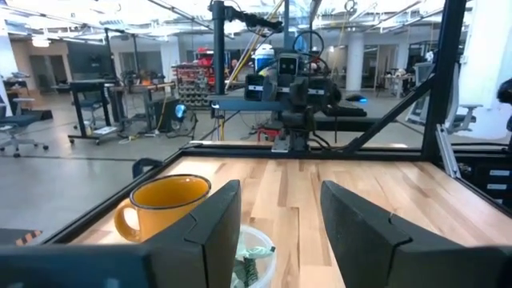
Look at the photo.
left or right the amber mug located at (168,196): left
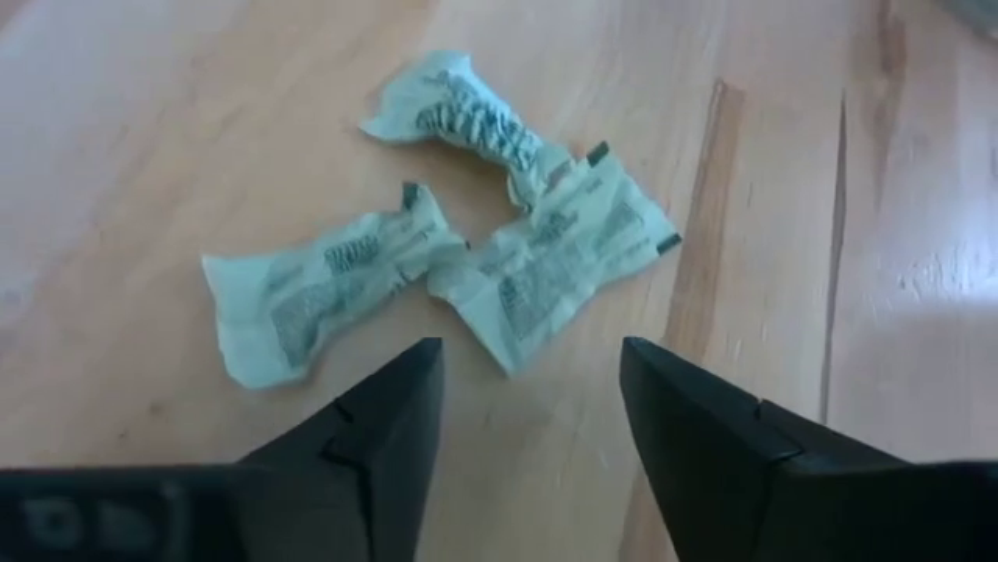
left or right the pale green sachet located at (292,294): left
